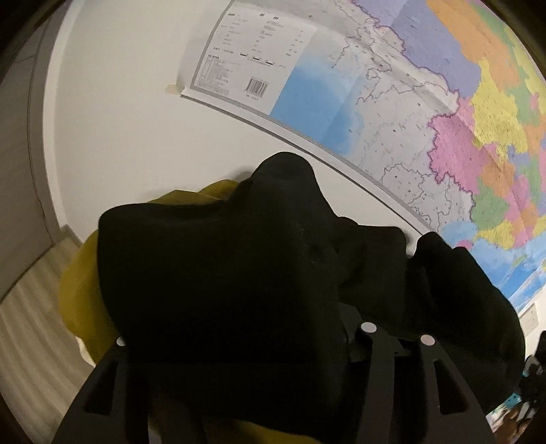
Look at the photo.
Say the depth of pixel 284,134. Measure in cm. 26
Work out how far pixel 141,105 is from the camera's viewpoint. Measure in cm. 27
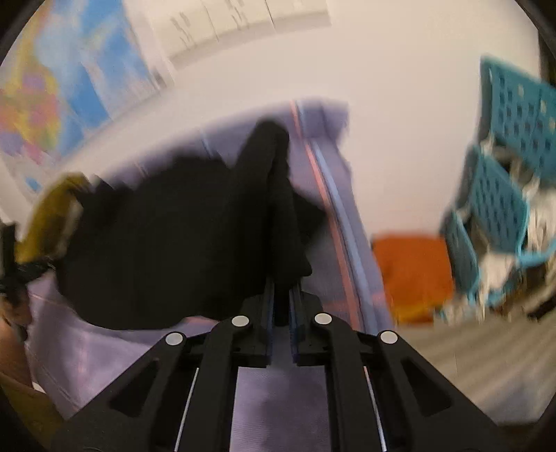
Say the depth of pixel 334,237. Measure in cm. 14
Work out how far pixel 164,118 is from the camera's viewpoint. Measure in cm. 32
